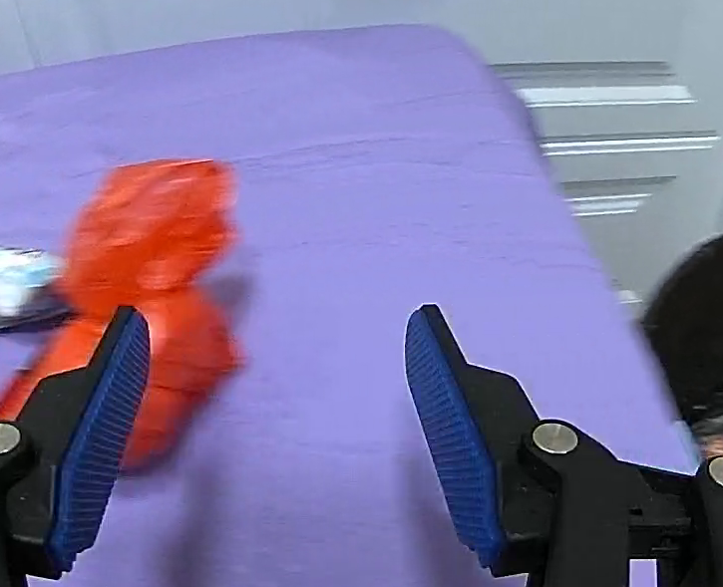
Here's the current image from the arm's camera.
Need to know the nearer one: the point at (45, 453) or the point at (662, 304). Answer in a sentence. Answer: Measured from the camera, the closer of the point at (45, 453) and the point at (662, 304) is the point at (45, 453).
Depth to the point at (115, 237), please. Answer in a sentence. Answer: Relative to the camera, the point at (115, 237) sits at a depth of 16.0 cm.
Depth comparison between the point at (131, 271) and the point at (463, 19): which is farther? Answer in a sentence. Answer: Of the point at (131, 271) and the point at (463, 19), the one farther from the camera is the point at (463, 19).
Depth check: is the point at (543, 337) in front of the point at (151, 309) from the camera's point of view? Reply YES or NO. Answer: NO
